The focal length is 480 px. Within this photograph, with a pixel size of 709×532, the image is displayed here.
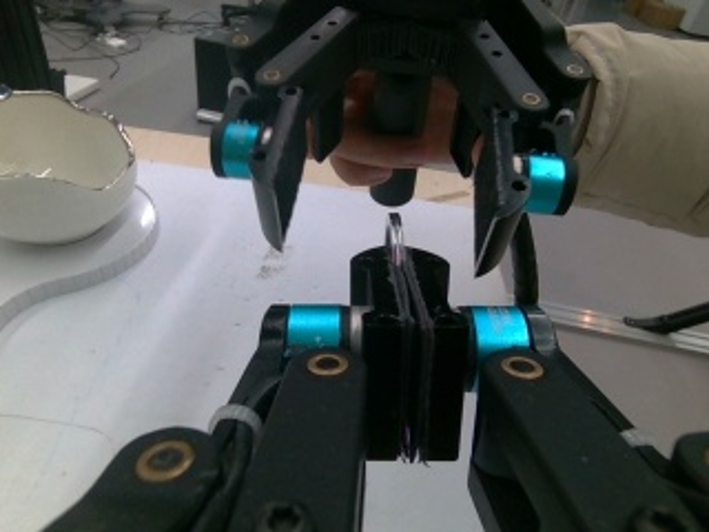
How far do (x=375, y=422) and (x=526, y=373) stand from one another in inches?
1.06

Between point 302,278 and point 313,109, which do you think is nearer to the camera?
point 313,109

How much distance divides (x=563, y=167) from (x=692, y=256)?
2.158m

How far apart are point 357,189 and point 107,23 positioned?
320.5 cm

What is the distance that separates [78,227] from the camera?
0.363 meters

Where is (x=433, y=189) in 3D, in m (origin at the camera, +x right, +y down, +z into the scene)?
(0.097, -0.094, 0.597)

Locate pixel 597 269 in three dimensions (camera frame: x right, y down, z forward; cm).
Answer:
(86.9, 1.2, 172.9)

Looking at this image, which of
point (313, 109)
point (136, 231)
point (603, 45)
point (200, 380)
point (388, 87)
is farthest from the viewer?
point (136, 231)

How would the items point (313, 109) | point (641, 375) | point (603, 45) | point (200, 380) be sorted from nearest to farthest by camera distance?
point (313, 109)
point (603, 45)
point (200, 380)
point (641, 375)

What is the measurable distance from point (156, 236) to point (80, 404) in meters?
0.171

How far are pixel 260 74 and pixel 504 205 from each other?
83 millimetres

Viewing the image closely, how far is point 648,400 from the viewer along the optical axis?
1315 millimetres

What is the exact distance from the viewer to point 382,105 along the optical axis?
211 mm

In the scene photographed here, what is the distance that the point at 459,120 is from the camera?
194 mm

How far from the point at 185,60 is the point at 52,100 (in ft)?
8.389

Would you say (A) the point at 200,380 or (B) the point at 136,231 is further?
(B) the point at 136,231

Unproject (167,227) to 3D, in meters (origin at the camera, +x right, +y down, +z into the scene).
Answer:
(-0.173, -0.036, 0.443)

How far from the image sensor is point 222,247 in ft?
1.416

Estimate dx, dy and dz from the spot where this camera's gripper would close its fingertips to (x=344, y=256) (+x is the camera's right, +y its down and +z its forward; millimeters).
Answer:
(-17, -17, 334)

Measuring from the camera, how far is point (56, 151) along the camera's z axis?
0.410m

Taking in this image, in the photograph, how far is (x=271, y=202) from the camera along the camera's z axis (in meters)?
0.138

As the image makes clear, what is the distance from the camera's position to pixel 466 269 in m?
0.457

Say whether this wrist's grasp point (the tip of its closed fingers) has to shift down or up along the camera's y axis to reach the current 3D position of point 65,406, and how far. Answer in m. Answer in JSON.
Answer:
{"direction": "down", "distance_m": 0.079}

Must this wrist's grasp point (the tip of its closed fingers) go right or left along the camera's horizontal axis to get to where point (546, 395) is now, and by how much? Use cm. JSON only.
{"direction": "right", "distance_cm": 1.7}

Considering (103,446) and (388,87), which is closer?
(388,87)

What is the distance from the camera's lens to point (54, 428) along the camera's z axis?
27.9 centimetres

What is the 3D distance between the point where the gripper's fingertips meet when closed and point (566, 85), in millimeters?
99
